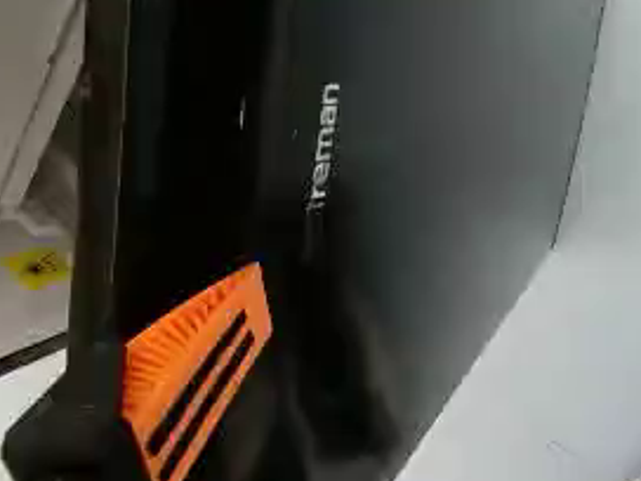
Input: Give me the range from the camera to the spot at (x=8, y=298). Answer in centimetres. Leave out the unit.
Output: 41.7
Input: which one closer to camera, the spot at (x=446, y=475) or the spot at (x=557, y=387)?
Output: spot at (x=557, y=387)
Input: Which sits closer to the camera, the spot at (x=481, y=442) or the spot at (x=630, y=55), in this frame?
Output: spot at (x=630, y=55)
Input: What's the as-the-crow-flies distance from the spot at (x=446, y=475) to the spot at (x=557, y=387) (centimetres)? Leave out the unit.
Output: 29.1
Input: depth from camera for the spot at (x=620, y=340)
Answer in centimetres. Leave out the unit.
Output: 85.7
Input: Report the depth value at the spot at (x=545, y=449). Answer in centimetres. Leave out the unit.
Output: 97.1
